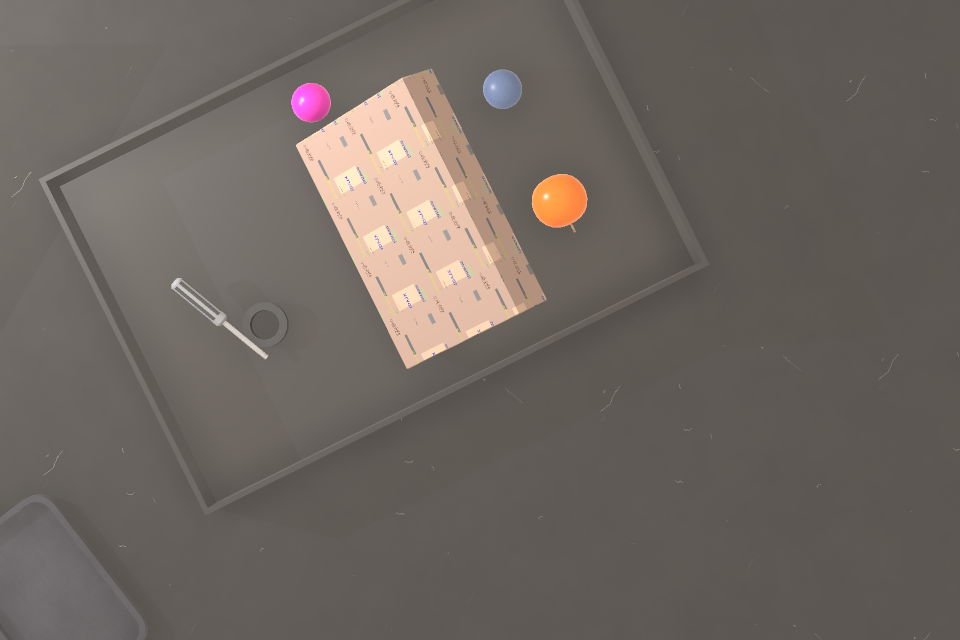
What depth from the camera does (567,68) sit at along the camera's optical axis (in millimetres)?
2222

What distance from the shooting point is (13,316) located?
222.3cm

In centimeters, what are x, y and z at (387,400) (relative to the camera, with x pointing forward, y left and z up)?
(222.0, 10.2, -8.9)

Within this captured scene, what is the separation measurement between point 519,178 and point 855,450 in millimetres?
477

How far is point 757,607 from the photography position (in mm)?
2224

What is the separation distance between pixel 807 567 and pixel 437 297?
0.51 metres

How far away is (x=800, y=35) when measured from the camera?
222.6 centimetres

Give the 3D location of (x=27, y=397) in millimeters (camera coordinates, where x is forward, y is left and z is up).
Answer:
(2222, 499, -85)

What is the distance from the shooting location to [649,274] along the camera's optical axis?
7.289ft

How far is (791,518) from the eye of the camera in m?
2.22

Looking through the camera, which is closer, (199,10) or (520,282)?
(520,282)

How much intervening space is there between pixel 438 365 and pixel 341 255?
0.16m

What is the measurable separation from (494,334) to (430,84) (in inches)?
11.64

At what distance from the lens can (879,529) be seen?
2.22 meters

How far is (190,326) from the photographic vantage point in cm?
222.0
